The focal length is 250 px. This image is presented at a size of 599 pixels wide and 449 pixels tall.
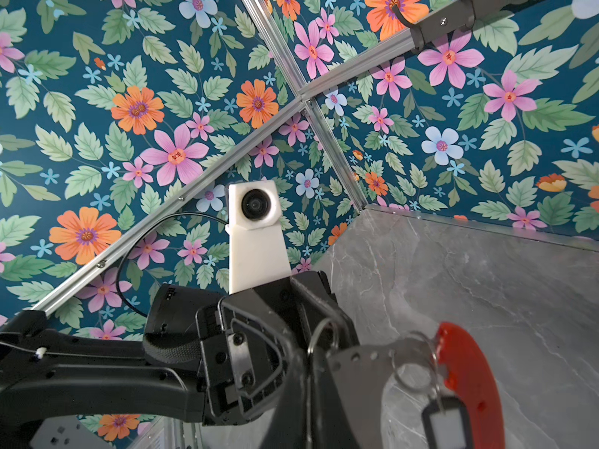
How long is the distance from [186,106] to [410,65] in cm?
51.4

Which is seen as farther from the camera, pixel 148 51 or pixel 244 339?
pixel 148 51

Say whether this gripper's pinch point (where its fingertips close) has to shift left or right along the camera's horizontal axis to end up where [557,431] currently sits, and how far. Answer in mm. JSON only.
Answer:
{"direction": "right", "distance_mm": 299}

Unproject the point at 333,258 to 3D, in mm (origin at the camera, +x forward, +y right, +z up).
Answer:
(753, 105, -95)

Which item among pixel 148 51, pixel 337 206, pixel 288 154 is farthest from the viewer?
pixel 337 206

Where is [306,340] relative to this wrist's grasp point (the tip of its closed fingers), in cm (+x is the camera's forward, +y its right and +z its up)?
(7.0, 0.3, -2.3)

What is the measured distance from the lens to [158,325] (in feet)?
0.72

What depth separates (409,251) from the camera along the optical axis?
0.61 meters

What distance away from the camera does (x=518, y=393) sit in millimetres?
332

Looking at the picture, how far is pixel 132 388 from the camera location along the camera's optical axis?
23.5cm

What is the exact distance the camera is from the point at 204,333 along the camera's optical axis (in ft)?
0.58

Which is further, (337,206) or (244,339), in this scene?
(337,206)

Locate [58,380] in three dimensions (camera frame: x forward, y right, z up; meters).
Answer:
(0.228, -0.206, -0.125)

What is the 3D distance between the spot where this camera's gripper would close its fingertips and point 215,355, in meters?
0.10

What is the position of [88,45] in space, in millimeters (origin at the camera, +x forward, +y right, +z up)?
(527, -436, 348)

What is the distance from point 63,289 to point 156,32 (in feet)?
1.84

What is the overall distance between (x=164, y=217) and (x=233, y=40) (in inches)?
18.19

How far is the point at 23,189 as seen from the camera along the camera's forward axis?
51.9 cm

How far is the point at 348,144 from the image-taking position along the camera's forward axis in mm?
759

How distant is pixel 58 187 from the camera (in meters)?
0.54

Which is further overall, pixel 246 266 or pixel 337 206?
pixel 337 206

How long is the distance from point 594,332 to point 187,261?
78.2 centimetres

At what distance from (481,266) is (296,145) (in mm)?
559

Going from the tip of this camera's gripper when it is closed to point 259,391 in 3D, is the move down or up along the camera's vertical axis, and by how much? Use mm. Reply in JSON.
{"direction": "down", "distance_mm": 38}

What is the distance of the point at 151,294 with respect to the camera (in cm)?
65.9

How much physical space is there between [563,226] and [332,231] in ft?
1.91

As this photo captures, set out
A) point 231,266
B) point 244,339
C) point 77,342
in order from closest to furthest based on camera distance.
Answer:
point 244,339, point 231,266, point 77,342
